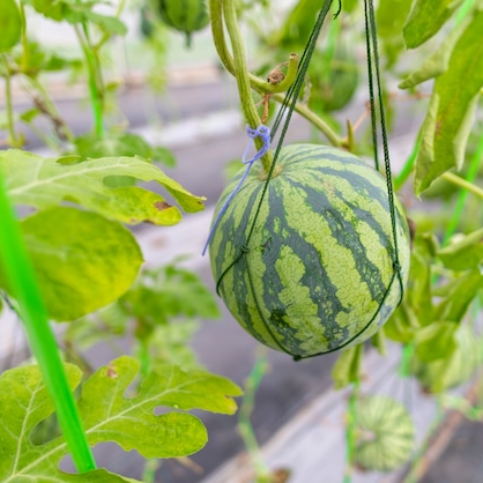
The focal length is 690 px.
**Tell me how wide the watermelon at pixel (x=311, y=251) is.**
The estimated width of the watermelon at pixel (x=311, y=251) is 17.2cm.

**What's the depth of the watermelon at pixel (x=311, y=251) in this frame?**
From where the picture was taken, the watermelon at pixel (x=311, y=251) is about 58.1cm away.

